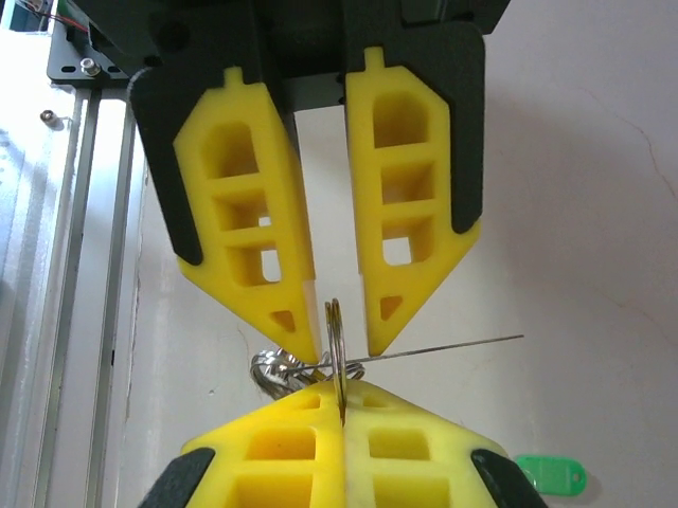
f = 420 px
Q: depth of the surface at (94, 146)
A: ~31.4 centimetres.
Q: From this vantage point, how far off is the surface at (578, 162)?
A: ~33.8 centimetres.
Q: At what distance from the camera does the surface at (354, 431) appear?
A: ~6.9 centimetres.
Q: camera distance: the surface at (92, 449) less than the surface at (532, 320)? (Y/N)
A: Y.
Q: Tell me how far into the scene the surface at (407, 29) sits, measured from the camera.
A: ~7.7 centimetres.
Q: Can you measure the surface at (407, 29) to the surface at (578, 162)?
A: ~32.1 centimetres.
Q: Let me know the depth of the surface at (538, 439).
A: ~27.3 centimetres.
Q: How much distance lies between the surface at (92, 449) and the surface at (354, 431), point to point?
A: ~25.7 centimetres.
